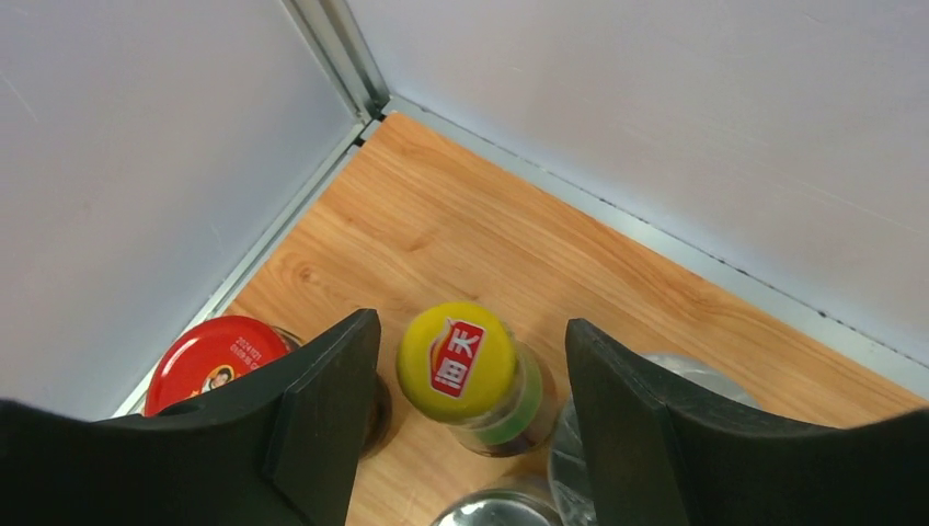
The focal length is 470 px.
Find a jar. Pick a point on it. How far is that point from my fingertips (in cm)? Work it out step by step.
Where the fingertips would meet: pixel (470, 326), depth ≈ 14.9 cm
Jar: pixel (476, 380), depth ≈ 11.9 cm
Forward = object depth - fingertip depth = 11.9 - 14.9 = -3.0 cm
Right of the fingertips ≈ 0.1 cm
Down from the fingertips ≈ 1.0 cm
Total distance = √(forward² + right² + down²) = √((-3.0)² + 0.1² + 1.0²) = 3.2 cm
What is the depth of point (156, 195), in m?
0.33
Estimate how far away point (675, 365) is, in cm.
14.7
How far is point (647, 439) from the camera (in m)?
0.08
